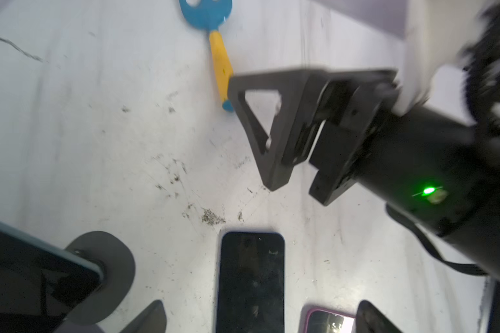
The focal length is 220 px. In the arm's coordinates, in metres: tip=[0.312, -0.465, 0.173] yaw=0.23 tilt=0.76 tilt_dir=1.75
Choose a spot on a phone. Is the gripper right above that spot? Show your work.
Phone: pixel (250, 301)
Where the gripper would land: (257, 280)
Error right in the picture ≈ -0.007 m
Error up in the picture ≈ -0.020 m
Picture right, in the arm's axes = (cos(yaw), sin(yaw)) = (cos(0.23), sin(0.23)) = (0.974, 0.228)
Picture up, in the arm's axes = (-sin(yaw), cos(yaw)) = (-0.228, 0.974)
Move = error right × picture right + error up × picture up = -0.007 × (0.974, 0.228) + (-0.020) × (-0.228, 0.974) = (-0.002, -0.021) m
New position = tip + move = (0.312, -0.465) + (-0.002, -0.021) = (0.310, -0.486) m
Distance to move = √((-0.002)² + (-0.021)²) = 0.021 m
Lined up (within 0.02 m)? 0.021 ≥ 0.02, so no
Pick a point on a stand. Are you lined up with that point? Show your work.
Stand: pixel (115, 267)
Where the gripper would land: (257, 280)
Error right in the picture ≈ -0.152 m
Error up in the picture ≈ 0.014 m
Picture right, in the arm's axes = (cos(yaw), sin(yaw)) = (cos(0.23), sin(0.23)) = (0.974, 0.228)
Picture up, in the arm's axes = (-sin(yaw), cos(yaw)) = (-0.228, 0.974)
Move = error right × picture right + error up × picture up = -0.152 × (0.974, 0.228) + 0.014 × (-0.228, 0.974) = (-0.151, -0.021) m
New position = tip + move = (0.312, -0.465) + (-0.151, -0.021) = (0.161, -0.486) m
Distance to move = √((-0.151)² + (-0.021)²) = 0.152 m
Lined up (within 0.02 m)? 0.152 ≥ 0.02, so no
